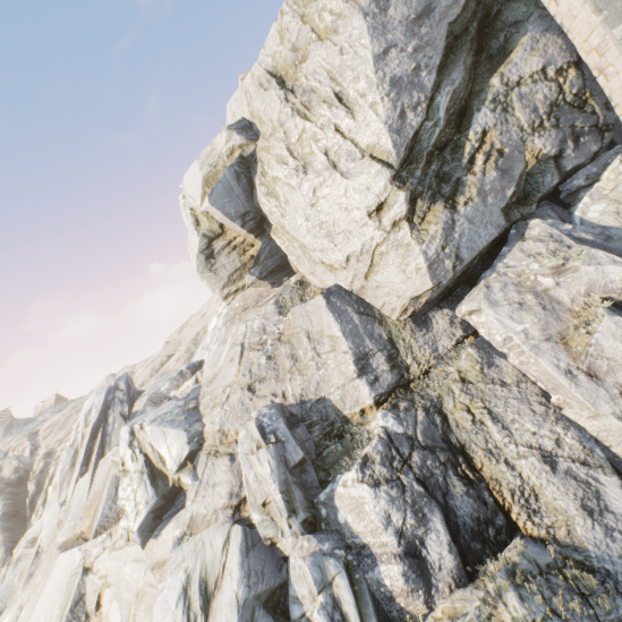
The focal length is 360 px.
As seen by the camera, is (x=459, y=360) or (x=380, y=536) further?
(x=459, y=360)

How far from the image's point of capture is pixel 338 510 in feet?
36.7

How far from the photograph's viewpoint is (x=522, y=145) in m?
12.0

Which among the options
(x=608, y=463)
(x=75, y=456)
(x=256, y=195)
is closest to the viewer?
(x=608, y=463)

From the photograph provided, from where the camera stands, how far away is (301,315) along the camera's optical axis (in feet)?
51.6

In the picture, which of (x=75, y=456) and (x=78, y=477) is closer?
(x=78, y=477)

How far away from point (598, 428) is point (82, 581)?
65.0 feet

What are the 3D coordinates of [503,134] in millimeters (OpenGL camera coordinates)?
(6573, 6049, -12005)

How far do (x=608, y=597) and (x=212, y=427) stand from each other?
13.1 meters

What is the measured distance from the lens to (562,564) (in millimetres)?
8671

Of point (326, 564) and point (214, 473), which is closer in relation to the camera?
point (326, 564)

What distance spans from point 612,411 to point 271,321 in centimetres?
1249

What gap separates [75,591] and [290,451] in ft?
38.8

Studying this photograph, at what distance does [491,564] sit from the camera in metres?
8.57

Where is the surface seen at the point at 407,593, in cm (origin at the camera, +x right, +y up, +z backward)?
(239, -695, -935)

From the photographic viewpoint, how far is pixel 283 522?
11303 millimetres

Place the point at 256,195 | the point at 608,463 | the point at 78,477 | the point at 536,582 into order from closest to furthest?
the point at 536,582
the point at 608,463
the point at 256,195
the point at 78,477

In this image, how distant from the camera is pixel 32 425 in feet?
173

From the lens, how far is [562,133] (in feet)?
39.3

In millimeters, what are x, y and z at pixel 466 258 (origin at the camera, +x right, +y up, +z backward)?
(5182, 1764, -11974)

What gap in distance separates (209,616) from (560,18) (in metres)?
21.8

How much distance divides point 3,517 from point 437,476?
32.0 metres

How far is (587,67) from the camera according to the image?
1182 cm
